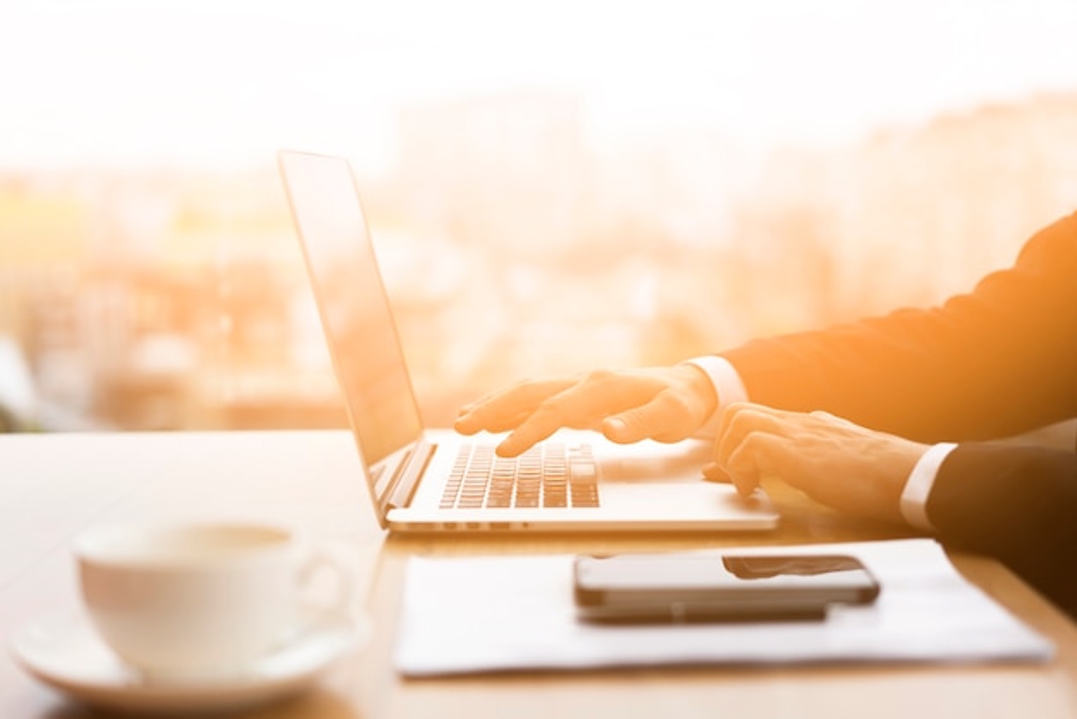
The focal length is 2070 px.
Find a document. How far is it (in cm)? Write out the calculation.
Pixel: (554, 637)
Endpoints: (400, 626), (1050, 642)
Apparent size = √((1050 - 400)² + (642 - 626)²) = 650 px
Real size ≈ 29.8 cm
Distance from the camera = focal length · real size / apparent size = 2070 · 29.8 / 650 = 94.9 cm
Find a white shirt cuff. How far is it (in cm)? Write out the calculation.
Pixel: (923, 485)
Endpoints: (910, 523), (938, 444)
Apparent size = √((938 - 910)² + (523 - 444)²) = 84 px
Real size ≈ 4.7 cm
Distance from the camera = focal length · real size / apparent size = 2070 · 4.7 / 84 = 115.8 cm
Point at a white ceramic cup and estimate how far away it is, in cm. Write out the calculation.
Pixel: (205, 592)
Endpoints: (85, 596), (350, 592)
Apparent size = √((350 - 85)² + (596 - 592)²) = 265 px
Real size ≈ 10.7 cm
Distance from the camera = focal length · real size / apparent size = 2070 · 10.7 / 265 = 83.6 cm
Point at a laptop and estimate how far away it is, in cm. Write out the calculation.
Pixel: (458, 460)
Endpoints: (279, 164), (768, 528)
Apparent size = √((768 - 279)² + (528 - 164)²) = 610 px
Real size ≈ 37.6 cm
Distance from the camera = focal length · real size / apparent size = 2070 · 37.6 / 610 = 127.6 cm
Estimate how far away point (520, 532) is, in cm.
115.6
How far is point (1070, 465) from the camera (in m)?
1.14
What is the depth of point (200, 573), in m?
0.82
